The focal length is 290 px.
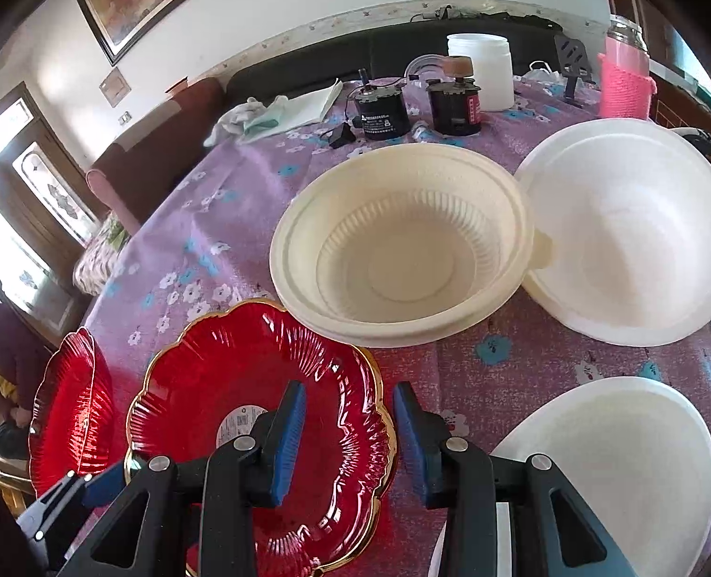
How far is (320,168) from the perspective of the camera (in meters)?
0.296

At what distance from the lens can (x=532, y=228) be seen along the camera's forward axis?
0.120 metres

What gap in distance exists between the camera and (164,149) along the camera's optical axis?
1078 mm

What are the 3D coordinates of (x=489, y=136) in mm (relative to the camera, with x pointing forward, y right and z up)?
(257, 144, 166)

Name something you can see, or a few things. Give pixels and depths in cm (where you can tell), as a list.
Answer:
- purple flowered cloth [464,365]: 13.6 cm
- white bowl [624,237]

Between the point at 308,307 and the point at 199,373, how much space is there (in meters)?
0.096

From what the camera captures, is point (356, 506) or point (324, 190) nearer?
point (356, 506)

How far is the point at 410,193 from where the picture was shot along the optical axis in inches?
7.81

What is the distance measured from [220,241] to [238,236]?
1.9 cm

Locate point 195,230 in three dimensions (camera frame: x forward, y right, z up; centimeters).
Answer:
(28.1, -17.5, 6.7)

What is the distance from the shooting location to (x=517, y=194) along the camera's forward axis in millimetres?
131

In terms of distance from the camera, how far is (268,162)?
0.349 metres

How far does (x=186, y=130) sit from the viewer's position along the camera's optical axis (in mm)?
1169

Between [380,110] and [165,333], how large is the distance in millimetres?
314

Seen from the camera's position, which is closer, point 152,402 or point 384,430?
point 384,430

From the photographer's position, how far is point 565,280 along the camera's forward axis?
0.444 feet

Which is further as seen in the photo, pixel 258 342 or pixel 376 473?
pixel 258 342

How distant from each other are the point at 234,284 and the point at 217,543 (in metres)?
0.195
